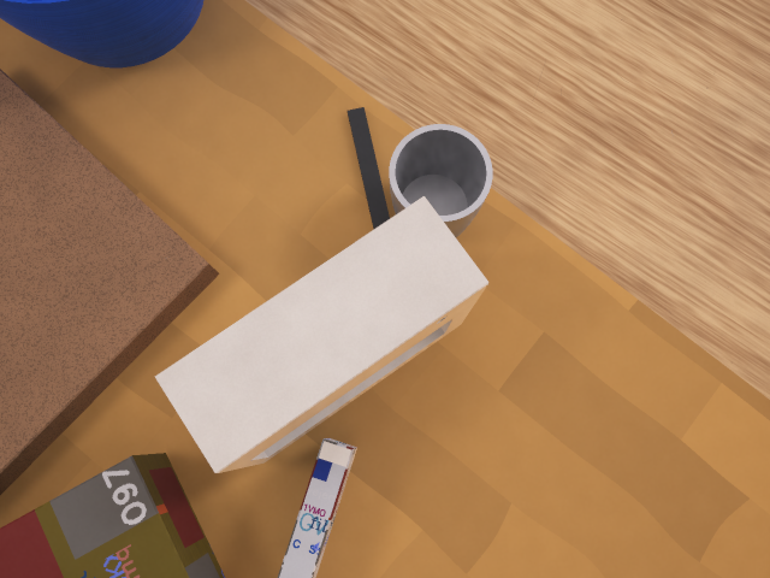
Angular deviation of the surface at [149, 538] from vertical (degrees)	90
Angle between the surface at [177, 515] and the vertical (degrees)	0
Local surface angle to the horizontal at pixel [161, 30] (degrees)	75
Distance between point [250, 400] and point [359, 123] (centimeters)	19
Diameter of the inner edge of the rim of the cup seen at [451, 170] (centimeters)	4
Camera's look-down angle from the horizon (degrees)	78
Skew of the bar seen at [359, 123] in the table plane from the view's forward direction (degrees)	12
